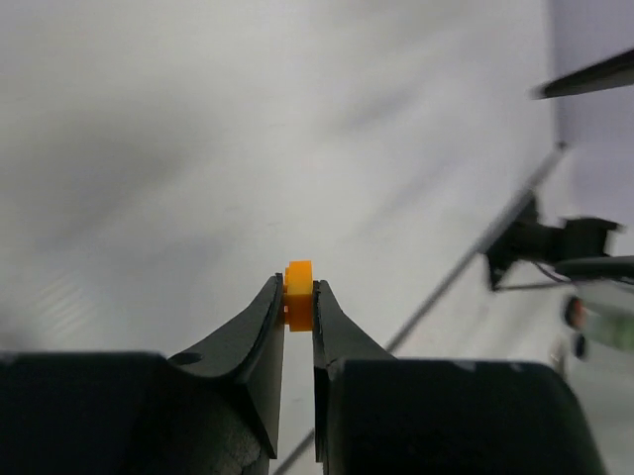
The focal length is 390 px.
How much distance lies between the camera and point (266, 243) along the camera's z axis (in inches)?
12.18

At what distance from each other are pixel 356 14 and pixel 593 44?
572 millimetres

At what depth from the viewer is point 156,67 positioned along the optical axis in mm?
239

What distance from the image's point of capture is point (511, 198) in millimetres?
562

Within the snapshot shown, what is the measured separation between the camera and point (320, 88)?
0.32 m

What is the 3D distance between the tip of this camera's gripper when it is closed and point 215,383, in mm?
101

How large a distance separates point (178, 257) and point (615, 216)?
88.4 cm

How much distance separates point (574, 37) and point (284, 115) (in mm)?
590

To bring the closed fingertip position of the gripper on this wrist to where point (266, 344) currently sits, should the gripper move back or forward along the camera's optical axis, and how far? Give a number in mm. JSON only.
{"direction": "back", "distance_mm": 59}

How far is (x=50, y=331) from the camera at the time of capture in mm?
223

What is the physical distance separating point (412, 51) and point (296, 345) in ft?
1.00

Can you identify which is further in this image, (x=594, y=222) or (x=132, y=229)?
(x=594, y=222)

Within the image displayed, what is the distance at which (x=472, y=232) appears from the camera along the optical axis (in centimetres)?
50.6

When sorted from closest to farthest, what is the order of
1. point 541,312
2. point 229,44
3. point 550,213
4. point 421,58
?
point 229,44, point 421,58, point 550,213, point 541,312

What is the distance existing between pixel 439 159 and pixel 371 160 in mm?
110

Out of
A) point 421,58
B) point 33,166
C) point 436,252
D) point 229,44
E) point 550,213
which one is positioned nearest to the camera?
point 33,166

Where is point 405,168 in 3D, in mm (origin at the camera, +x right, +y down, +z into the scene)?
(93, -74, 403)

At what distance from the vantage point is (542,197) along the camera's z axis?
0.63 meters

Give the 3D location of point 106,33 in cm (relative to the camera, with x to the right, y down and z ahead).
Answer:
(-12.0, -11.9, 22.0)

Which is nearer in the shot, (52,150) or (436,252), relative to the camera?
(52,150)

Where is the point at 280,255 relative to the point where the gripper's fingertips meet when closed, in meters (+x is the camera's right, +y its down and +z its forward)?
(-0.023, -0.005, 0.170)

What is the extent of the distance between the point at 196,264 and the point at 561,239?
0.54 meters

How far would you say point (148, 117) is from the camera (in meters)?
0.24

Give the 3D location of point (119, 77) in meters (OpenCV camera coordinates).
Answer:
(-0.116, -0.096, 0.227)

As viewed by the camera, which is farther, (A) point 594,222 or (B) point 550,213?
(B) point 550,213

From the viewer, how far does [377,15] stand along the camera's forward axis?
0.35 metres

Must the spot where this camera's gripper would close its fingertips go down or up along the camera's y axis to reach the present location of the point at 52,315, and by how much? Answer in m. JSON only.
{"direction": "down", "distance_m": 0.026}
